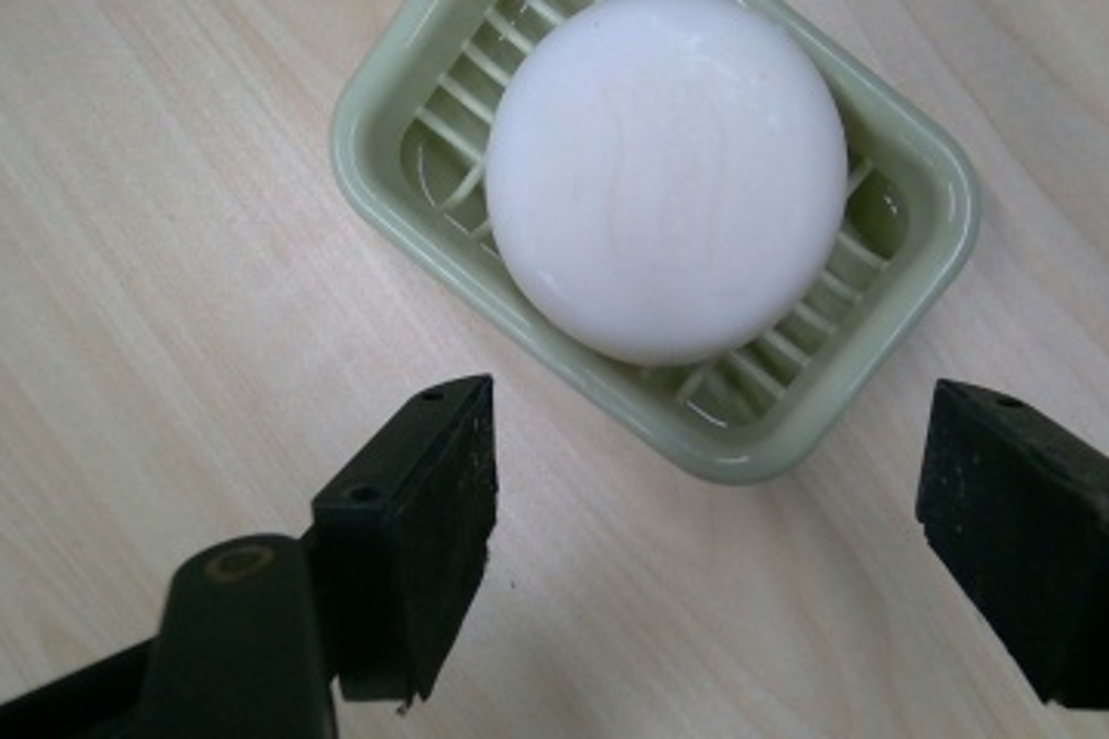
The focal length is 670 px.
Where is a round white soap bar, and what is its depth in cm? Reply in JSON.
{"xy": [670, 161], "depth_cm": 11.3}
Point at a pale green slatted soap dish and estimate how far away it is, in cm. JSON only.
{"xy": [731, 414], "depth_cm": 15.3}
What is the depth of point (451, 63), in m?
0.150
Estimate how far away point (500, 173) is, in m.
0.118
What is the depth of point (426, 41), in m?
0.139
